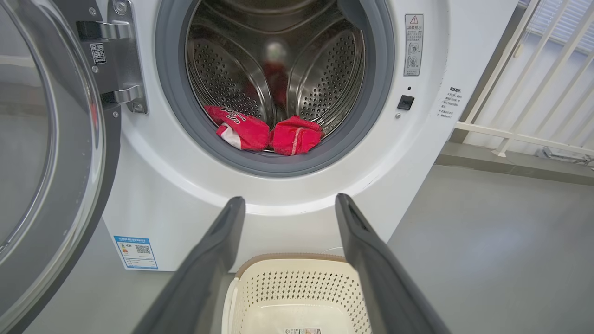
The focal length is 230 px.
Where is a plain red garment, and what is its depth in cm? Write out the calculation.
Location: (295, 135)
Edges: (270, 135), (321, 135)
Apparent span = 321 - 270 = 51 px
True span ≈ 9.9 cm
Distance from the camera = focal length × true span / apparent span = 230 × 9.9 / 51 = 44.6 cm
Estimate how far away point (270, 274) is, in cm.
45.8
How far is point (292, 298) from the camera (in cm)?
49.9
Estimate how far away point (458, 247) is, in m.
0.740
